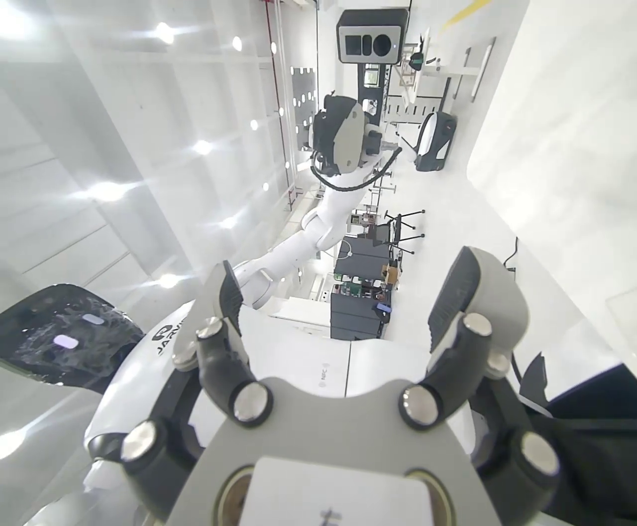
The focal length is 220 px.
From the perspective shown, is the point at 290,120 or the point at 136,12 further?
the point at 290,120

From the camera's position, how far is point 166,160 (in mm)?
4228

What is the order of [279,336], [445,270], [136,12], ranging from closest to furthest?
[279,336], [445,270], [136,12]

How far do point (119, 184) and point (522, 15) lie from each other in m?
5.412

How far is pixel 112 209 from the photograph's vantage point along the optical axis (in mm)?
3634

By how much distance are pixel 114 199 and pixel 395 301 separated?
215.25 inches

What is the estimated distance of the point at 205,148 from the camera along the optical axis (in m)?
4.885

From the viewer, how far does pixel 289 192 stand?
8.019 meters

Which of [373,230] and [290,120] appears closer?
[373,230]

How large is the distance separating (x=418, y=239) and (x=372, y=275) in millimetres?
1788

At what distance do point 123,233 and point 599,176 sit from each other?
17.510ft

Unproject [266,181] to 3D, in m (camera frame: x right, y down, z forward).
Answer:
(-2.199, -1.990, 6.839)

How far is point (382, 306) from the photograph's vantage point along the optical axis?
5.158 m

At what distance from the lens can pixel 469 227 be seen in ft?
6.625

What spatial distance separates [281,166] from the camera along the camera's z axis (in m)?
7.395

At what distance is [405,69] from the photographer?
252.4 centimetres

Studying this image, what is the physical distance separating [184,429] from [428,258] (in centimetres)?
327.9

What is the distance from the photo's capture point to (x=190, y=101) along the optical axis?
4465mm

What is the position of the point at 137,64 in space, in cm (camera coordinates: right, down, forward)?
(-327.4, -296.1, 361.4)

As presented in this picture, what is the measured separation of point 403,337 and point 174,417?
4196 mm

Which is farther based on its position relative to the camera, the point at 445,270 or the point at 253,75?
the point at 253,75

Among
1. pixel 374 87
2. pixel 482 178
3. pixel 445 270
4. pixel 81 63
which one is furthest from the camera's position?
pixel 81 63

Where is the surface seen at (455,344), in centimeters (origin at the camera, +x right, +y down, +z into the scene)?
(3.7, 3.1, 7.0)
